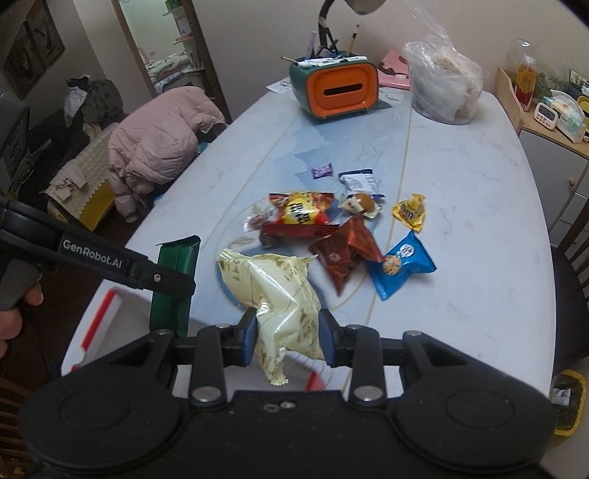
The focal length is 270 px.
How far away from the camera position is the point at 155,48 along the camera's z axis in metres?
3.207

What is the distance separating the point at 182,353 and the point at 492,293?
40.3 cm

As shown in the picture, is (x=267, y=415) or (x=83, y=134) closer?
(x=267, y=415)

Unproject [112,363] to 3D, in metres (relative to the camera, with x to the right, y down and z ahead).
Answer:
(-0.052, 0.033, 0.063)

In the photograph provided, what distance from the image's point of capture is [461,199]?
0.419 meters

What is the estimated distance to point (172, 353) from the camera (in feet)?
0.273

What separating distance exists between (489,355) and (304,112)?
689 mm

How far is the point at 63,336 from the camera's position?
1195mm

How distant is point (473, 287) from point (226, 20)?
1.324 m

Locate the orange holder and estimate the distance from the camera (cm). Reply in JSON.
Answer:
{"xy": [333, 86], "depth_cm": 54.6}

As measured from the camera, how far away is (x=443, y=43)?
474 mm

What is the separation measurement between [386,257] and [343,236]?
0.066 m

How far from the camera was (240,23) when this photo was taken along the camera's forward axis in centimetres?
87.2

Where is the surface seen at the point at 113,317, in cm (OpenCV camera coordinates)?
(-23.6, 8.8, 30.4)

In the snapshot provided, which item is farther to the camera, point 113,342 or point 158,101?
point 158,101

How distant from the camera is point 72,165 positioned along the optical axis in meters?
1.290

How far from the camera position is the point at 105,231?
1635 millimetres

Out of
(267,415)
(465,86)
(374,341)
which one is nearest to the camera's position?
(267,415)

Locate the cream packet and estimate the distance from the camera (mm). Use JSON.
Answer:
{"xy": [280, 295], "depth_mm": 136}
